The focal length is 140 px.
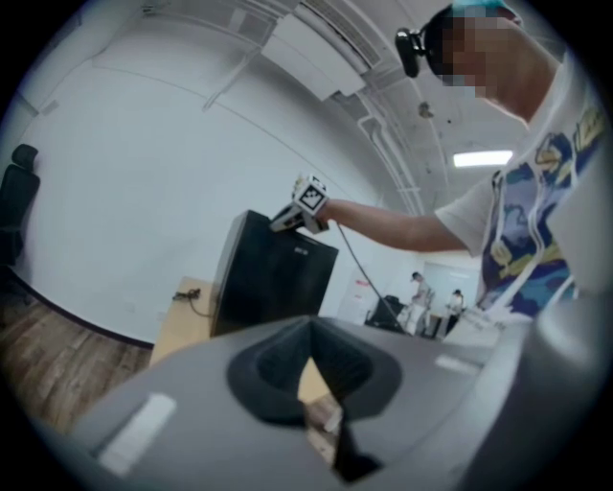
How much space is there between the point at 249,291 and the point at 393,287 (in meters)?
3.596

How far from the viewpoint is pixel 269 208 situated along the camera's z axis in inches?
47.96

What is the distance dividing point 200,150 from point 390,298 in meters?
3.439

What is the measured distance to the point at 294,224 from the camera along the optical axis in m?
0.442

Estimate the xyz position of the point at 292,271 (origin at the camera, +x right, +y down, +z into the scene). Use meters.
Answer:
(-0.055, 0.092, 0.497)

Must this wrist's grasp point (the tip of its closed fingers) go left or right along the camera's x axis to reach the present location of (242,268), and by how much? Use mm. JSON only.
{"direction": "left", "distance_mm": 201}

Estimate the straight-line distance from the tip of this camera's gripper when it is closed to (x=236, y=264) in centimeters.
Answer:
35.7

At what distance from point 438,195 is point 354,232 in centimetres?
299.9

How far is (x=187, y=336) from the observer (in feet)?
1.207

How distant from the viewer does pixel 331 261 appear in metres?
0.608

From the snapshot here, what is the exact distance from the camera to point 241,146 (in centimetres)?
100.1

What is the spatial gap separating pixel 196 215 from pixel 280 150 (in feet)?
3.050

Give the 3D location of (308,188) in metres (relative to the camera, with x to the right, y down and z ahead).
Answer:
(0.001, -0.141, 0.341)

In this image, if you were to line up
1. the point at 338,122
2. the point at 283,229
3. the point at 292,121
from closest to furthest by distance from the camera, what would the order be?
the point at 283,229
the point at 292,121
the point at 338,122

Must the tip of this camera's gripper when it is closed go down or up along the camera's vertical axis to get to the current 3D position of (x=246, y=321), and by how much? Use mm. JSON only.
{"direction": "down", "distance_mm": 194}

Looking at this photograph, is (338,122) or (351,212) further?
(338,122)

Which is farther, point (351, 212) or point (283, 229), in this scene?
point (283, 229)

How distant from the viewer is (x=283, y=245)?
46.6 centimetres

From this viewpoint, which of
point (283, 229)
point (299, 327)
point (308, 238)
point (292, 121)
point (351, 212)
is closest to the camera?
point (299, 327)

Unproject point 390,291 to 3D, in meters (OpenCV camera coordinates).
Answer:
(1.899, 1.059, 3.016)

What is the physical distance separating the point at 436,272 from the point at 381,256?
10.562ft

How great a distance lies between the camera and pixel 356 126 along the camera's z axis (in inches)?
73.15

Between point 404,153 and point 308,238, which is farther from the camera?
point 404,153

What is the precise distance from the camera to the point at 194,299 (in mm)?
625

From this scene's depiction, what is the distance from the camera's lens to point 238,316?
403 millimetres

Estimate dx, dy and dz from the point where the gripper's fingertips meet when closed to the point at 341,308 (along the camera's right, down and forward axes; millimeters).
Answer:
(456, 831, 1801)

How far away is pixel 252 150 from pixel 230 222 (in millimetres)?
652
